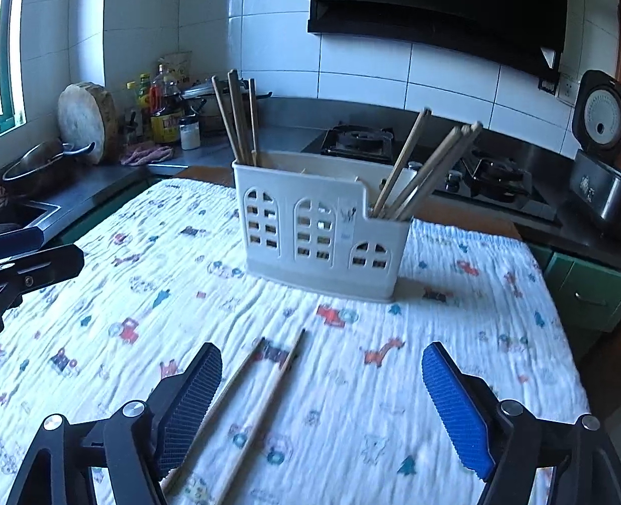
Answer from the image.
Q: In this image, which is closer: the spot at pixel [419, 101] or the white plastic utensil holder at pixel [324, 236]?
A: The white plastic utensil holder at pixel [324, 236]
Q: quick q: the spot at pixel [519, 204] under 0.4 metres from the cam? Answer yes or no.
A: No
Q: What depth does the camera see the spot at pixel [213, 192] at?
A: 0.590 metres
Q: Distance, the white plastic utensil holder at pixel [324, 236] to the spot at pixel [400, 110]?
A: 0.894 metres
